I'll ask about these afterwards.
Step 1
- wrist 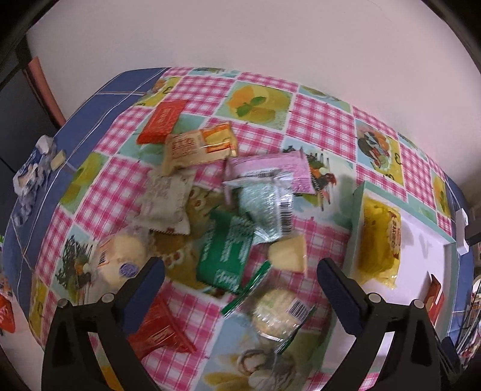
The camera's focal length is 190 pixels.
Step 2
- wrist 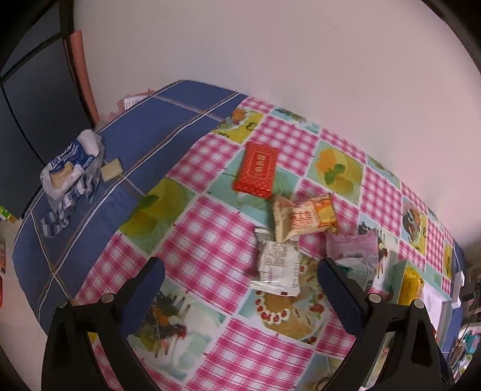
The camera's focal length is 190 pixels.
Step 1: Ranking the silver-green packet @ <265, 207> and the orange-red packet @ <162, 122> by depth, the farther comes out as the orange-red packet.
